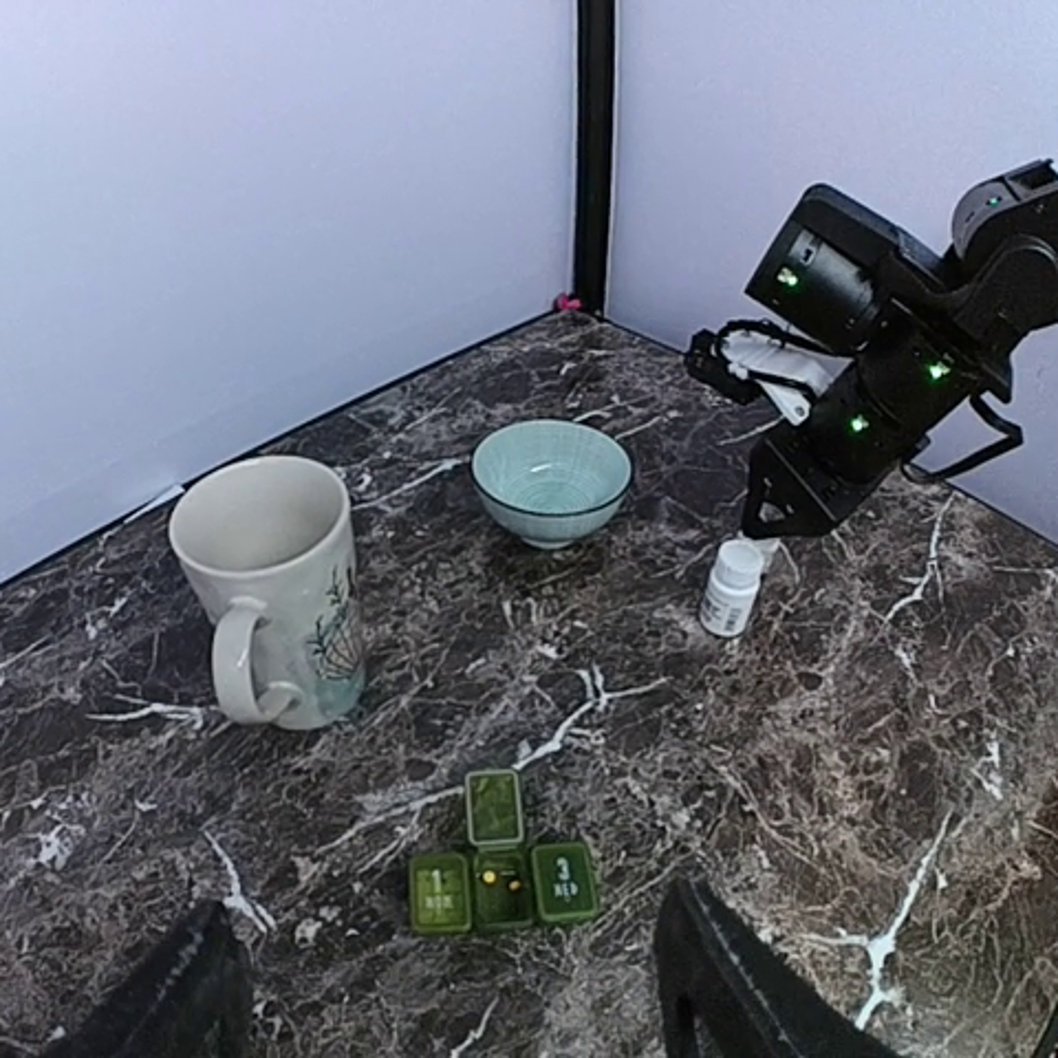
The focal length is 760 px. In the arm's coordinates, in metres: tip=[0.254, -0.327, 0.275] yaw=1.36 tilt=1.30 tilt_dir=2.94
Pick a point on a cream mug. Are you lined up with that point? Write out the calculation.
Cream mug: pixel (263, 530)
Where the gripper would land if lowered straight down: below the image
Error right in the image ≈ -0.104 m
Error up in the image ≈ 0.278 m
Image right, in the arm's axes = (cos(yaw), sin(yaw)) = (cos(1.36), sin(1.36)) = (0.209, 0.978)
Image up, in the arm's axes = (-sin(yaw), cos(yaw)) = (-0.978, 0.209)
Move = error right × image right + error up × image up = -0.104 × (0.209, 0.978) + 0.278 × (-0.978, 0.209) = (-0.294, -0.044) m
New position = tip + move = (0.254, -0.327) + (-0.294, -0.044) = (-0.040, -0.371) m
Length of the move = √((-0.294)² + (-0.044)²) = 0.297 m
Lined up (within 0.02 m)? 0.297 ≥ 0.02, so no
